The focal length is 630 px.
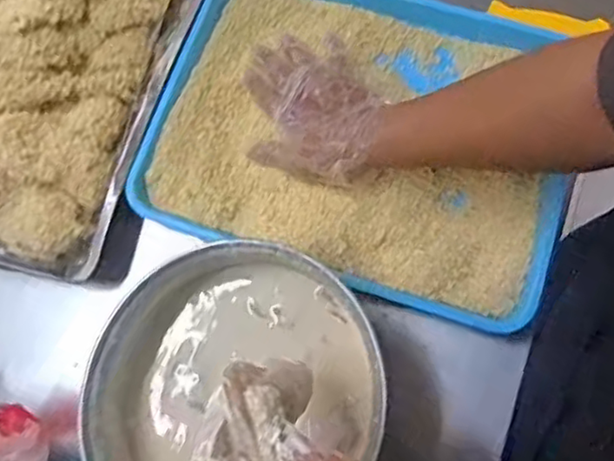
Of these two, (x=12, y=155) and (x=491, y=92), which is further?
(x=12, y=155)

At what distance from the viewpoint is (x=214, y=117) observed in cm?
66.8

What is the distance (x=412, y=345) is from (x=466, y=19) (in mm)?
336

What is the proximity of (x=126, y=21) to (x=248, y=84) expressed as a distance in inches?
6.03

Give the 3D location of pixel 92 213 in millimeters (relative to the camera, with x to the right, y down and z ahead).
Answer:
(-205, -21, 637)

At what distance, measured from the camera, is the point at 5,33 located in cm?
63.9

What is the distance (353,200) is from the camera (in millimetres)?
614

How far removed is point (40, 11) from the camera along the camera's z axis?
630mm

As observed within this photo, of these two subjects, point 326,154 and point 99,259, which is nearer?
point 326,154

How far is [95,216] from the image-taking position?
0.641 m

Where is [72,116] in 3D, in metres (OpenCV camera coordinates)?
(-0.235, -0.120, 0.654)

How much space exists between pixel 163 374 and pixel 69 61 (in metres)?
0.330

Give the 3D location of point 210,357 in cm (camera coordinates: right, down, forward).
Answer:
(-8.1, 10.6, 58.9)

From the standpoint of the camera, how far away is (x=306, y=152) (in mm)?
594

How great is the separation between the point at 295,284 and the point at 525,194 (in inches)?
9.47

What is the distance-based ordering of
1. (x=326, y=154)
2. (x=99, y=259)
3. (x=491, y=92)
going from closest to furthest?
(x=491, y=92)
(x=326, y=154)
(x=99, y=259)

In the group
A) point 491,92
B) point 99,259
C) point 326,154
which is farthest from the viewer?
point 99,259

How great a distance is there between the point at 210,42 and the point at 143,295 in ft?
0.953

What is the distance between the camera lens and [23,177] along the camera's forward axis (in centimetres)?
61.5

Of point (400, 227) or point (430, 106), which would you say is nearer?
point (430, 106)

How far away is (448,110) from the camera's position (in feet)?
1.662

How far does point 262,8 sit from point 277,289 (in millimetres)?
311

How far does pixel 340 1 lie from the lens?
0.668 m
